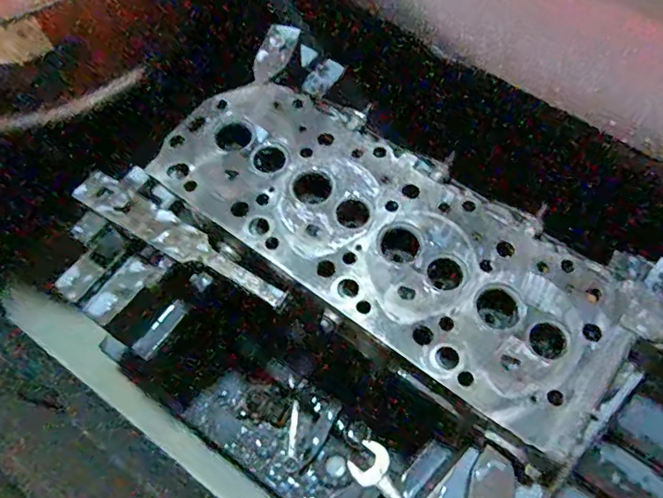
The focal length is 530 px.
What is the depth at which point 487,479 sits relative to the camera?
441 mm

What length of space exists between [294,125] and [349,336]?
0.451 m

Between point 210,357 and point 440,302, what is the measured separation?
529mm

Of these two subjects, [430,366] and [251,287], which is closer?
[430,366]

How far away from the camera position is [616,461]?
0.859 m

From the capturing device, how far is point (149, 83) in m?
0.568

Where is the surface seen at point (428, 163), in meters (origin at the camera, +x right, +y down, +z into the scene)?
(0.095, -0.085, 0.523)

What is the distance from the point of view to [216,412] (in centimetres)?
86.5

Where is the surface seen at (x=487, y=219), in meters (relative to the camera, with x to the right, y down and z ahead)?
(0.147, -0.028, 0.495)

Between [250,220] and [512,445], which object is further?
[250,220]

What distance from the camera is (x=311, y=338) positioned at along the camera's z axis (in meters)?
0.895

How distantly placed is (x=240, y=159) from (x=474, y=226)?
23.6 centimetres

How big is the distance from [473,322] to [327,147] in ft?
0.724

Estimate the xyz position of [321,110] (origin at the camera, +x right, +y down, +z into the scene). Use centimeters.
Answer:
(-1.1, -14.6, 55.7)

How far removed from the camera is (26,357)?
1.828ft

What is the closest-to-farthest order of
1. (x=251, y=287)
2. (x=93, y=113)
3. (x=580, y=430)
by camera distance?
(x=580, y=430)
(x=251, y=287)
(x=93, y=113)

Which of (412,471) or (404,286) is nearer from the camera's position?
(404,286)

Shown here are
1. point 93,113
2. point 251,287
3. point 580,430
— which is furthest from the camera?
point 93,113

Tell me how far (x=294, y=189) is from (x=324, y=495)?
54.2cm

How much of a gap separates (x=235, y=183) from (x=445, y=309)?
23.0 centimetres

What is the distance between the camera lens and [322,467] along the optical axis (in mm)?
837

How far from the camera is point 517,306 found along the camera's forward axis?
455 mm

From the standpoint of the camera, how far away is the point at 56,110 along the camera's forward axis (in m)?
0.521
